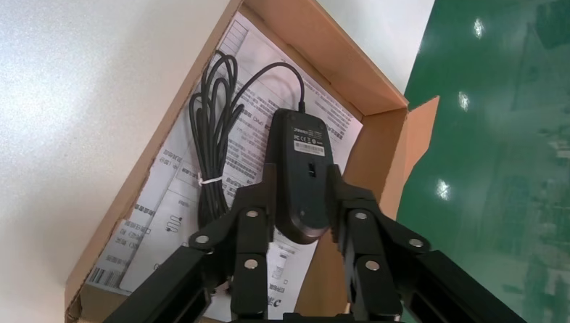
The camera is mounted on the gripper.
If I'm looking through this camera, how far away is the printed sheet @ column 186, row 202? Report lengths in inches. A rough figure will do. 8 in, roughly.
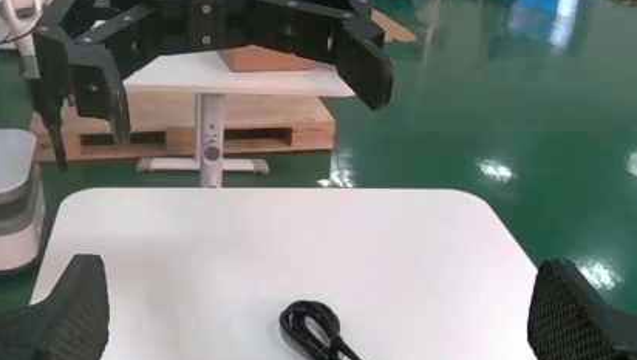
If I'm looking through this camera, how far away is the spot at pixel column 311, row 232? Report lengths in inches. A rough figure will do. 32 in, roughly.
